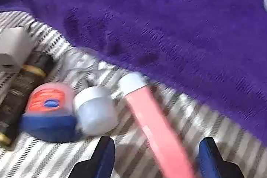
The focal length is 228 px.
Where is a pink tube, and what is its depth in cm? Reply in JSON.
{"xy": [160, 140], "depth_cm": 12.4}
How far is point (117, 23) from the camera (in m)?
0.134
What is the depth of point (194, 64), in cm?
12.0
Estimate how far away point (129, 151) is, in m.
0.129
